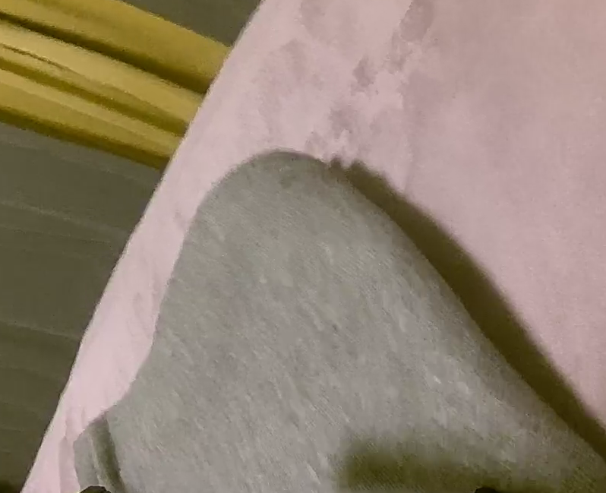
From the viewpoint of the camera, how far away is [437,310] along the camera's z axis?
0.484ft

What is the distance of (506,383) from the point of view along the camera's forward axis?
12.6 centimetres

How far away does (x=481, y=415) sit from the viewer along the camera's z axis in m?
0.125

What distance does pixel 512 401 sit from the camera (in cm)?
12.2

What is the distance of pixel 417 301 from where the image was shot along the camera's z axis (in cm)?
15.2

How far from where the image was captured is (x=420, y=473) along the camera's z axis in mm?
134
